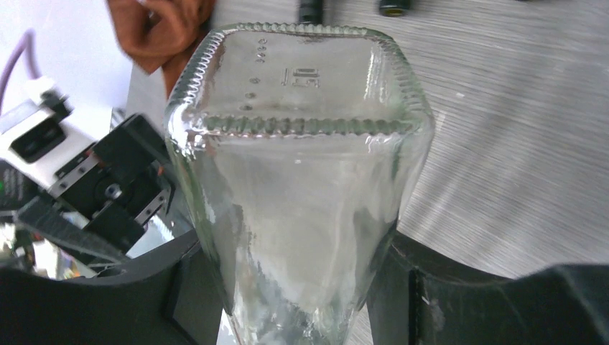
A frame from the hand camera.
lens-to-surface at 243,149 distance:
6.2 cm
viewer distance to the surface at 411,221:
28.0 cm
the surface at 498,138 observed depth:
23.2 cm
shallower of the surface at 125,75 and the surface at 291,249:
The surface at 291,249
